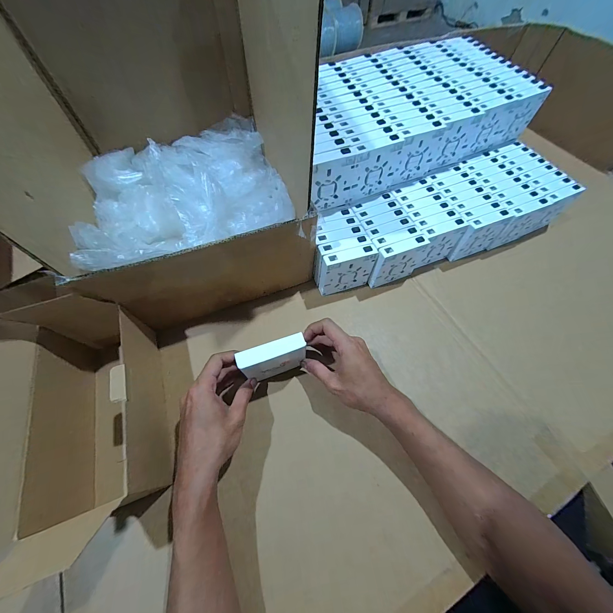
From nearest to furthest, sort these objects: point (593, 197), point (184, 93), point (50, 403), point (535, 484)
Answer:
1. point (50, 403)
2. point (535, 484)
3. point (184, 93)
4. point (593, 197)

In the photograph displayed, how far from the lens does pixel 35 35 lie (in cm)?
31.4

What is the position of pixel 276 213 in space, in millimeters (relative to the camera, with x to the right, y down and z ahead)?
(-45, -138, 388)

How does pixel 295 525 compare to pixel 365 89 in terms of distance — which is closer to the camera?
pixel 295 525

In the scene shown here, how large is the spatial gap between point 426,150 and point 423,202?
0.083m

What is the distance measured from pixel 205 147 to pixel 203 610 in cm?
58.4

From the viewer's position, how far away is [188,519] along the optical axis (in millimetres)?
240

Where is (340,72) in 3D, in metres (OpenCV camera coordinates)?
(0.063, -0.428, 0.478)

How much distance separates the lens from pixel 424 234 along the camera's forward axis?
0.418 metres

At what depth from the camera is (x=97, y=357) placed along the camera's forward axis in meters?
0.377

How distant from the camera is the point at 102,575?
0.277m

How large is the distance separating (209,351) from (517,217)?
0.564 metres

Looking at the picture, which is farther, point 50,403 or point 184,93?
point 184,93

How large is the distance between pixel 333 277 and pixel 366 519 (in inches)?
12.62

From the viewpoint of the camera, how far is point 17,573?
0.195 meters

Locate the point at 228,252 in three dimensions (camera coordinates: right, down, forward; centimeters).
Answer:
(-10.1, -7.0, 33.8)

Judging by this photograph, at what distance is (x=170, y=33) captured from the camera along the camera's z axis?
369mm

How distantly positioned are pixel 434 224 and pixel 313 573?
0.496 metres

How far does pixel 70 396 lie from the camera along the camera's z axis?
32.0 centimetres

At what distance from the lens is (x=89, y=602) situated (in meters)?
0.268

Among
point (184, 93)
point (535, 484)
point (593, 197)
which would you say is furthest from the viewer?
point (593, 197)

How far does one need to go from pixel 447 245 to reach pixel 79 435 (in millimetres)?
606

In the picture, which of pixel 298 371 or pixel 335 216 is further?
pixel 335 216
